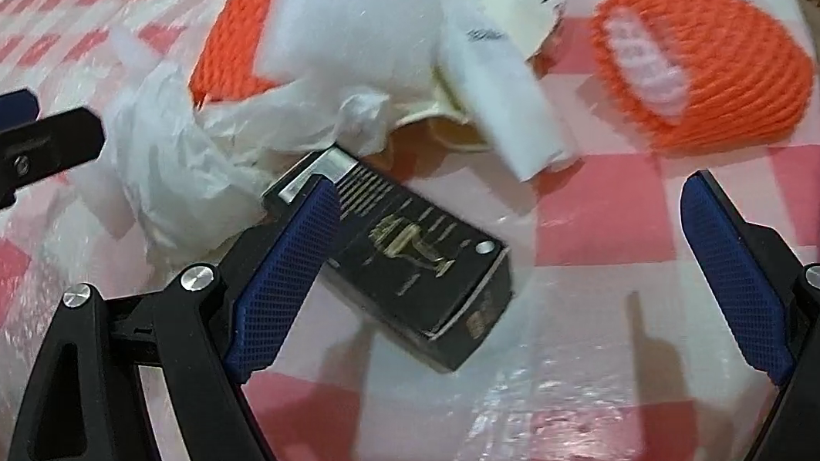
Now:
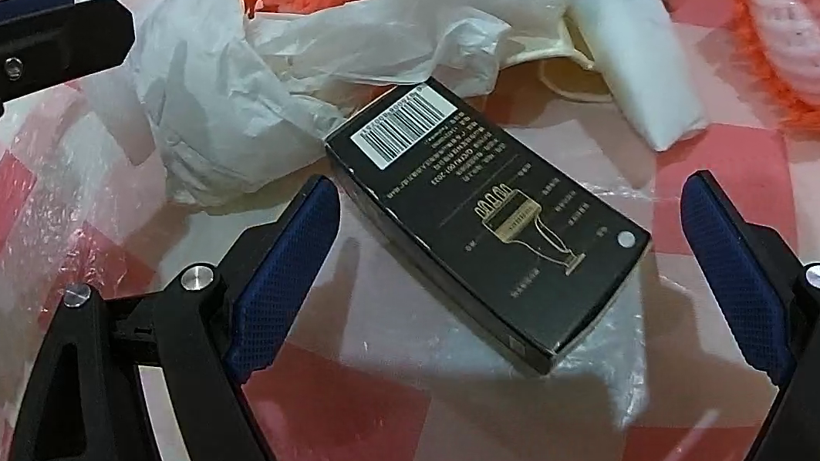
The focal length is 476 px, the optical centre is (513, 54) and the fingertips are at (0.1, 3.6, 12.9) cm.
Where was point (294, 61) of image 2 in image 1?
[235, 139]
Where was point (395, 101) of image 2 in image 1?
[311, 163]
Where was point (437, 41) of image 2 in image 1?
[337, 114]
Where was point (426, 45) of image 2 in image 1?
[330, 118]
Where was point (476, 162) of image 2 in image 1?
[370, 201]
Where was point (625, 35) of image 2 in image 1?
[486, 92]
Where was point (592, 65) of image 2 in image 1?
[467, 120]
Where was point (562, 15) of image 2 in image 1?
[434, 82]
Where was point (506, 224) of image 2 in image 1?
[392, 244]
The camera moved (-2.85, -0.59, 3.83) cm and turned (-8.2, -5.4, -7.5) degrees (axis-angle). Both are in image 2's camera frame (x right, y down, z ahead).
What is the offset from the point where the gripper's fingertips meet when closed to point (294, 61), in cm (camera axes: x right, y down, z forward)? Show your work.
In image 1: (235, 139)
Lens distortion: too large to triangulate
Depth: about 12.8 cm
Right of the camera: about -6.4 cm
Down from the camera: about 0.2 cm
Offset = (right, down, depth) - fingertips = (-6.4, 0.2, 12.8) - (0.1, 3.6, 12.9) = (-6.5, -3.4, -0.1) cm
Between the fingers? no
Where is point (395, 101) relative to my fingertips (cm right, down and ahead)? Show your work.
In image 1: (311, 163)
Lens distortion: too large to triangulate
Depth: about 13.3 cm
Right of the camera = (x - centre x) * depth / focal length = (395 - 513) * 13.3 / 476 = -3.3 cm
Down from the camera = (y - centre y) * depth / focal length = (101 - 54) * 13.3 / 476 = 1.3 cm
Offset = (right, down, depth) - fingertips = (-3.3, 1.3, 13.3) - (0.1, 3.6, 12.9) = (-3.4, -2.3, 0.4) cm
Between the fingers? no
